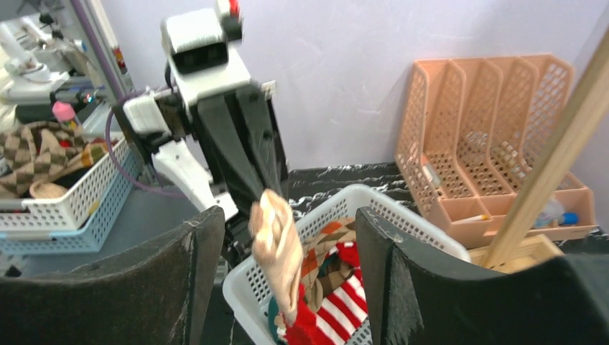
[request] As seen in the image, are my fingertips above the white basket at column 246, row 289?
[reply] Yep
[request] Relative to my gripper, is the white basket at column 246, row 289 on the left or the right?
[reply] Left
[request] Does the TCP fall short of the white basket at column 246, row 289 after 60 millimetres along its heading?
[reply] Yep
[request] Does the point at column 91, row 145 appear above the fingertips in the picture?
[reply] Yep
